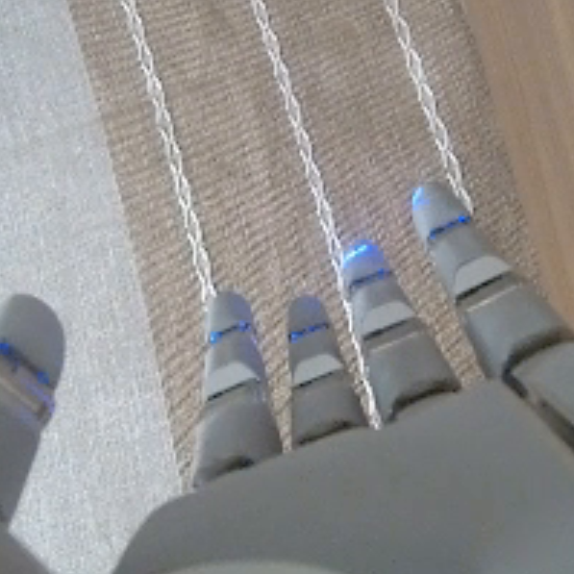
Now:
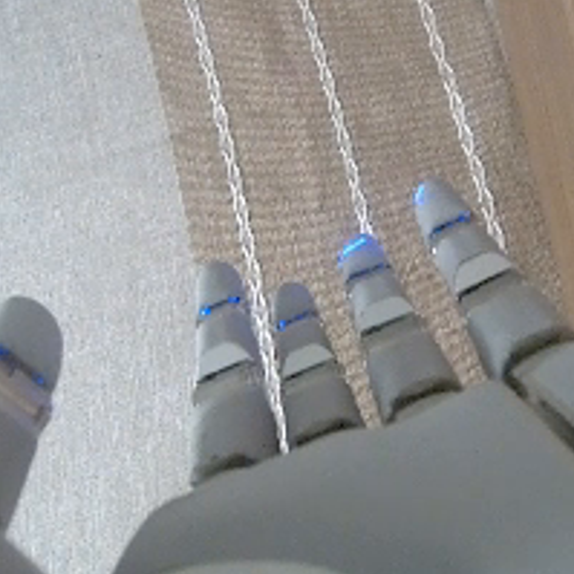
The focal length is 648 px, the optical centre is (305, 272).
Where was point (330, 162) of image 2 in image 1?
[278, 134]
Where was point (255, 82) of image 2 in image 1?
[191, 49]
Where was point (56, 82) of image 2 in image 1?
out of view
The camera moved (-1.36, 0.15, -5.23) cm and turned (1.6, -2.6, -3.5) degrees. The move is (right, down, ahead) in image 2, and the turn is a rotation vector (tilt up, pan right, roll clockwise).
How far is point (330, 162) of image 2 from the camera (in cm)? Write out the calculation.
Match in image 1: (278, 134)
Lens distortion: small, but non-square pixels can throw off triangulation
Estimated depth ≈ 58.4 cm
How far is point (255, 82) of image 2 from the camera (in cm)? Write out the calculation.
Match in image 1: (191, 49)
Lens distortion: small, but non-square pixels can throw off triangulation
Estimated depth ≈ 61.0 cm
